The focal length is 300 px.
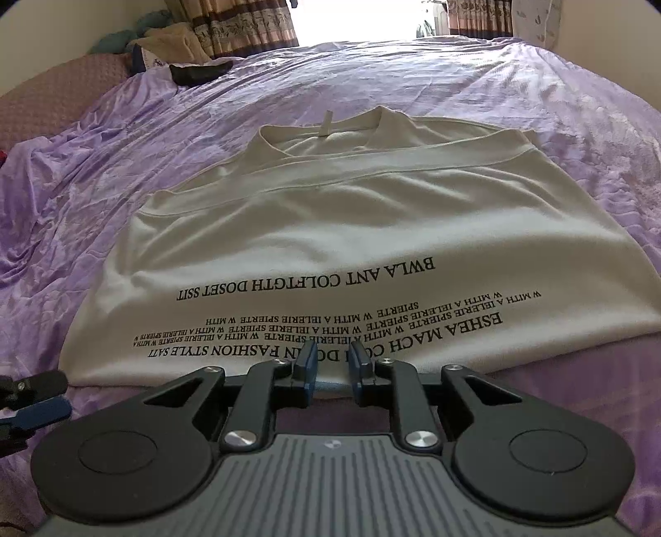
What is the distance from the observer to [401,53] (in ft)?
2.654

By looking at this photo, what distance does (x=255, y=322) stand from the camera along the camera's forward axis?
6.63 inches

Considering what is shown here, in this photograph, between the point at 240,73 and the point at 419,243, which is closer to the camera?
the point at 419,243

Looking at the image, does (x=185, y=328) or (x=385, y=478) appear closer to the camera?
(x=385, y=478)

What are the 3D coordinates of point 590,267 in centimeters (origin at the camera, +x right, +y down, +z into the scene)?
(16.3, -0.7, 14.6)

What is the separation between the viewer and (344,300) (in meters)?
0.179

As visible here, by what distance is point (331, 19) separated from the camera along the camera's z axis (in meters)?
1.838

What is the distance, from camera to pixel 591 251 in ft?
0.504

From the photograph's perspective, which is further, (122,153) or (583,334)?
(122,153)

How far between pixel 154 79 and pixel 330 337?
1337mm

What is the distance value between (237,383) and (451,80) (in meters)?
0.667

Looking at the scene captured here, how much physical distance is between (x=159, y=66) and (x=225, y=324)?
1.442 m

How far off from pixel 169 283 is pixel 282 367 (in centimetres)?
17.5

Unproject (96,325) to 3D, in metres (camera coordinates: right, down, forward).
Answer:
(-0.204, 0.040, 0.208)

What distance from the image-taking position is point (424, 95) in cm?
44.8

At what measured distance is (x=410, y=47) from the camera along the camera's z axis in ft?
3.008

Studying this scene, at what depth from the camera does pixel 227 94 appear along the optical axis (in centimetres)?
69.6

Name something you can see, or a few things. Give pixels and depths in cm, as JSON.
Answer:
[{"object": "cream T-shirt", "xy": [330, 215], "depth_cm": 24.5}, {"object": "purple bedspread", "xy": [557, 124], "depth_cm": 31.3}]
